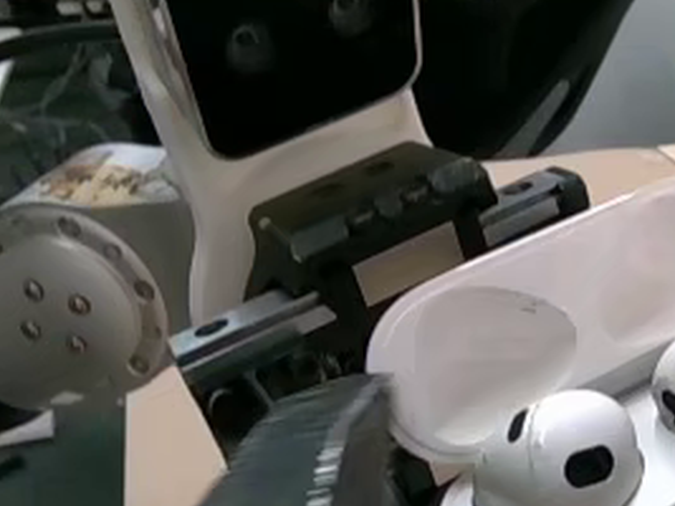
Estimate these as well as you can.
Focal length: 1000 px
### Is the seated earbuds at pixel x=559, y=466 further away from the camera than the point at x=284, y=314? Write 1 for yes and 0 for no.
0

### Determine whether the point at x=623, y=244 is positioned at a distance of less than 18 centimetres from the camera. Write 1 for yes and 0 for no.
1

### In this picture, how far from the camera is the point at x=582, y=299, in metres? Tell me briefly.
The point at x=582, y=299 is at a depth of 0.118 metres.

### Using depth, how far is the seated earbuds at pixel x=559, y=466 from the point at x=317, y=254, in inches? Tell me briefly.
The seated earbuds at pixel x=559, y=466 and the point at x=317, y=254 are 2.6 inches apart.

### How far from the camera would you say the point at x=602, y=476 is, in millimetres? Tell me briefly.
The camera sees the point at x=602, y=476 at a depth of 104 millimetres.

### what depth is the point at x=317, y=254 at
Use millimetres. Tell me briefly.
In camera coordinates, the point at x=317, y=254 has a depth of 158 millimetres.

